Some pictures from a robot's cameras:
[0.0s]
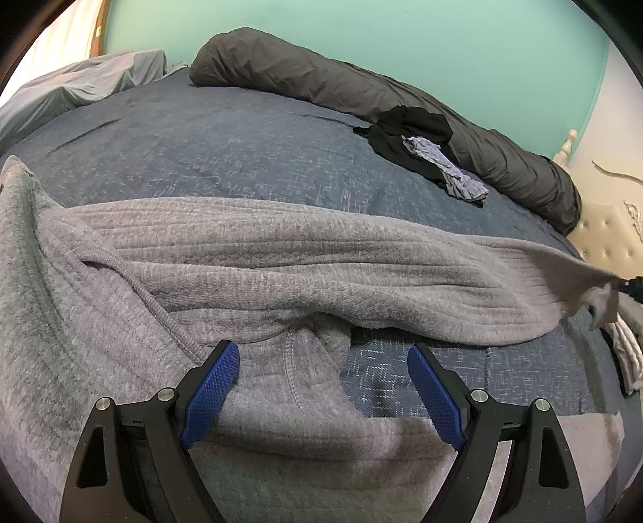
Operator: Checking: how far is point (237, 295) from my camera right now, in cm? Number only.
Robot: 12.3
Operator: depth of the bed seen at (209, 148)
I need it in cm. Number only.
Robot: 28.3
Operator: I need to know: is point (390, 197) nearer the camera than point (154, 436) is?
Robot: no
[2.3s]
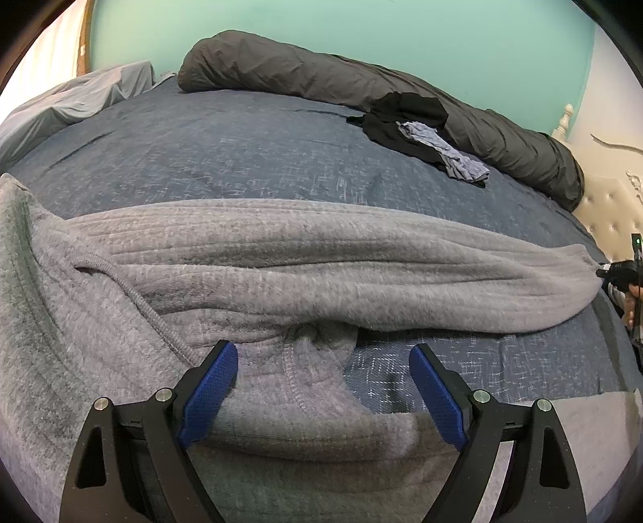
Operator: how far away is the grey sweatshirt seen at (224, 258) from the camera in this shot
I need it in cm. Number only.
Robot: 13.5
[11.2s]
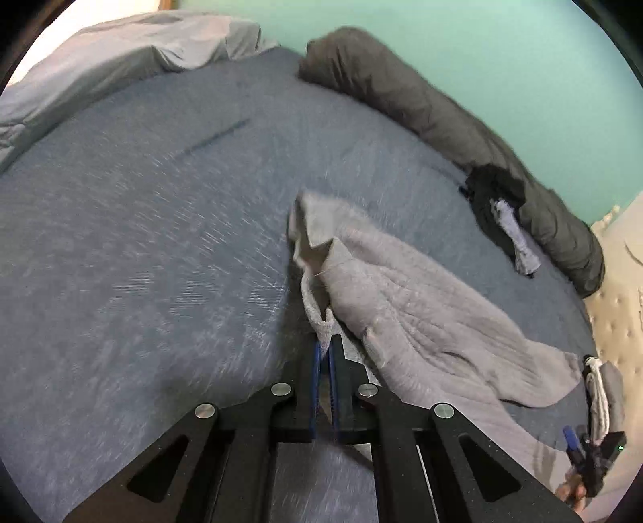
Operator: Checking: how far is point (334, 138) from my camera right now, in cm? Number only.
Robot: 45.3
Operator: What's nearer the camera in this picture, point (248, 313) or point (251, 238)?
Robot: point (248, 313)
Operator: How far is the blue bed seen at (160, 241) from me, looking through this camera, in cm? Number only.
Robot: 19.6
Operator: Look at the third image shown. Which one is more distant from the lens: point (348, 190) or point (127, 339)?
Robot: point (348, 190)
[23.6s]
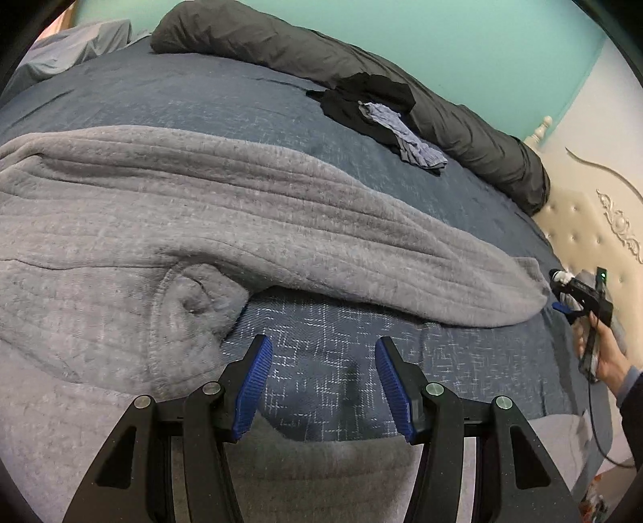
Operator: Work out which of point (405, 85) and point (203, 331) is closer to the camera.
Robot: point (203, 331)
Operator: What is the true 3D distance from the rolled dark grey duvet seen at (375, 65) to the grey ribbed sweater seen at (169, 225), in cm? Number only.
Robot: 88.2
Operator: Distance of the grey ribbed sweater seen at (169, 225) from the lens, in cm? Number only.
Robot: 11.3
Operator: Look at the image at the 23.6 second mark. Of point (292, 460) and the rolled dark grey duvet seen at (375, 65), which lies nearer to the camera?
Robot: point (292, 460)
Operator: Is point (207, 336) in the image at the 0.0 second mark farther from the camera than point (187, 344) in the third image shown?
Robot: no
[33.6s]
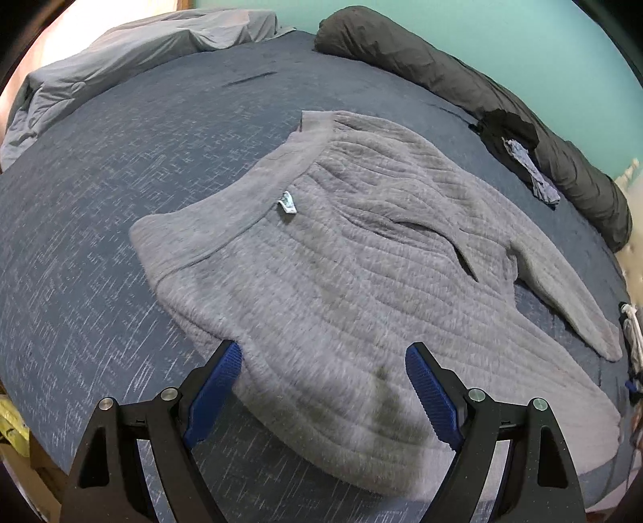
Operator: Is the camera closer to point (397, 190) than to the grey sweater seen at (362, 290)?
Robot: no
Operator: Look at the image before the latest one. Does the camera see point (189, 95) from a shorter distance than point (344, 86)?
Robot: yes
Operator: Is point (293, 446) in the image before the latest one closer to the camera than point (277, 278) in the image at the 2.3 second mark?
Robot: yes
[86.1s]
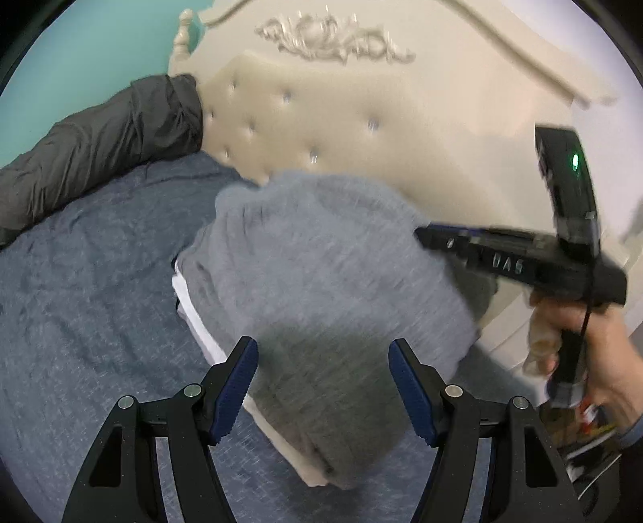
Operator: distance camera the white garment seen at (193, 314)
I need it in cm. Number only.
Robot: 25.5
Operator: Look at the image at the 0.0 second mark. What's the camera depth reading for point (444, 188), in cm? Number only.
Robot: 48.9
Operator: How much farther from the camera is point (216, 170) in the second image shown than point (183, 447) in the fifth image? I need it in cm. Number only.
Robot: 19.4
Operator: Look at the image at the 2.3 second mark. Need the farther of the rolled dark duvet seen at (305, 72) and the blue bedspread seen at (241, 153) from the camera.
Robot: rolled dark duvet
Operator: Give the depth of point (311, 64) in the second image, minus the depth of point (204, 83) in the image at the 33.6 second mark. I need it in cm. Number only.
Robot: 24.9
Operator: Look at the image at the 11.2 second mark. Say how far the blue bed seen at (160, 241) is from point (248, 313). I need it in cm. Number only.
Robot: 11.0
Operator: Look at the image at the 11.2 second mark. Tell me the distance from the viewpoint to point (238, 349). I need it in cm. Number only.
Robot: 18.3
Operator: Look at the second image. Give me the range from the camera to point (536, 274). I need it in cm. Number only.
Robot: 19.3
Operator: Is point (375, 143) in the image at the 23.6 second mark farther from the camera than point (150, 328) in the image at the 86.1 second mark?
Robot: yes
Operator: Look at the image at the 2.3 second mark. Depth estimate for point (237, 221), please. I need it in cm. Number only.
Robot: 14.2
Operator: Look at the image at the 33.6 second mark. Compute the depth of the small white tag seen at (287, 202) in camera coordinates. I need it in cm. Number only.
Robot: 18.2
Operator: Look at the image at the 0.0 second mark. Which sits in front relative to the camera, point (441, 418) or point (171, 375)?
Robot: point (441, 418)
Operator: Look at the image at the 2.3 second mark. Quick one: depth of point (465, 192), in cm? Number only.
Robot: 40.6
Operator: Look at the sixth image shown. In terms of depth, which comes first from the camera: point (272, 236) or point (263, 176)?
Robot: point (272, 236)
